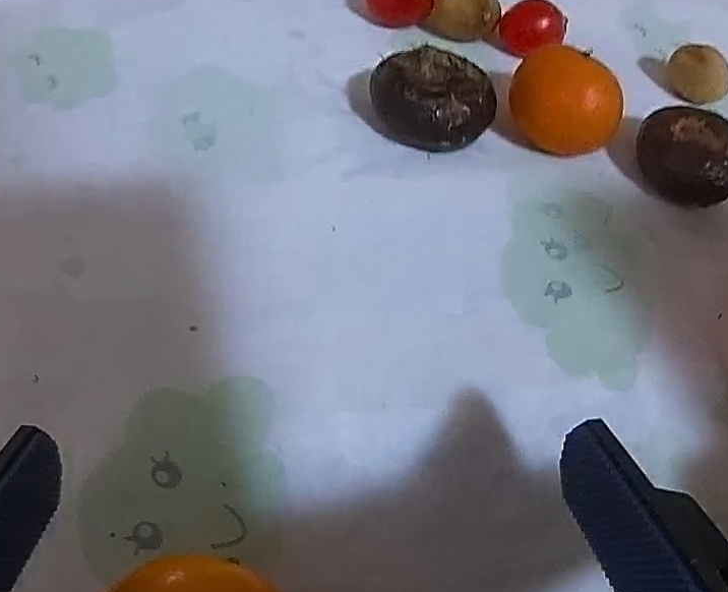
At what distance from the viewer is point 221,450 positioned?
0.437 feet

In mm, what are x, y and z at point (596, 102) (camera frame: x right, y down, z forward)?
(76, -61, 185)

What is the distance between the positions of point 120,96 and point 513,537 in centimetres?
19.5

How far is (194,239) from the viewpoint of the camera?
0.170m

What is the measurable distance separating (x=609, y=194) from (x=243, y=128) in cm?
12.4

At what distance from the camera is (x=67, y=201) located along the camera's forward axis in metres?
0.176

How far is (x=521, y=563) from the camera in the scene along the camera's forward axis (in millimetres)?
122

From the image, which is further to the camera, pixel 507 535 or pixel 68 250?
pixel 68 250

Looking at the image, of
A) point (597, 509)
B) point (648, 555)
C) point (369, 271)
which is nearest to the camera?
point (648, 555)

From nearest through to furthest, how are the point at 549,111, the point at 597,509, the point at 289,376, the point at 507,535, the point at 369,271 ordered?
the point at 597,509
the point at 507,535
the point at 289,376
the point at 369,271
the point at 549,111

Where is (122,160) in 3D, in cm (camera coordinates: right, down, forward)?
(-7.8, -4.4, 18.9)

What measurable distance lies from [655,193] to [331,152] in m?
0.111

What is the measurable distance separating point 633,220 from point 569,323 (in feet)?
0.168

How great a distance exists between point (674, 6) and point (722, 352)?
0.234 m

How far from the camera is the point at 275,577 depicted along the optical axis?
0.384 ft

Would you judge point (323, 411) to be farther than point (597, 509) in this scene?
Yes

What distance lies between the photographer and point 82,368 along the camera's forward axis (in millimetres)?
142

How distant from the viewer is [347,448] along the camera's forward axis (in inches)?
5.36

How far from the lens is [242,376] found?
0.145m

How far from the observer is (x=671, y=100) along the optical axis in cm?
23.3

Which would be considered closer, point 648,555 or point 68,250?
point 648,555

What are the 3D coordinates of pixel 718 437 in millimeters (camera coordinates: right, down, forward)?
(93, 38, 142)

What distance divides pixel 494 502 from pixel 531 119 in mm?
122
